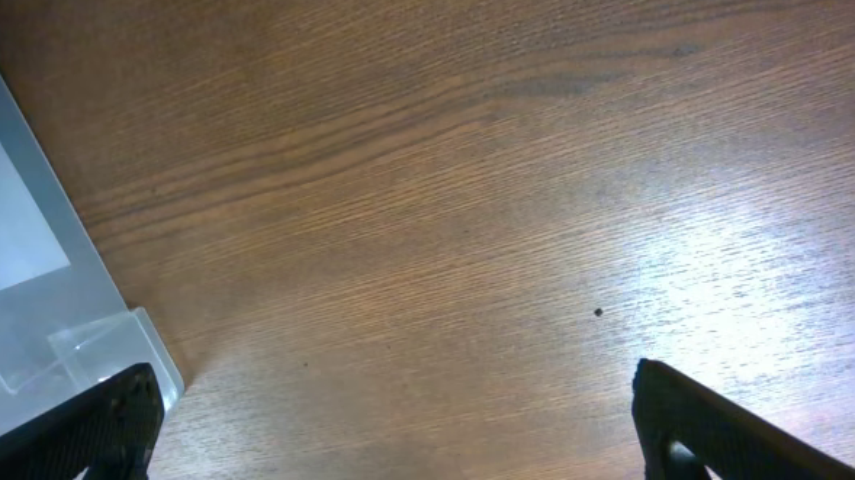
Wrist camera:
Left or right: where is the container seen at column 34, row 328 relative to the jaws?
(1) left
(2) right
(1) left
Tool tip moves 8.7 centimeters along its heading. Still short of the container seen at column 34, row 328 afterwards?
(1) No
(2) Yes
(2) Yes
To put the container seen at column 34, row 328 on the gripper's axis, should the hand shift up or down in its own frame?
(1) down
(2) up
(1) down
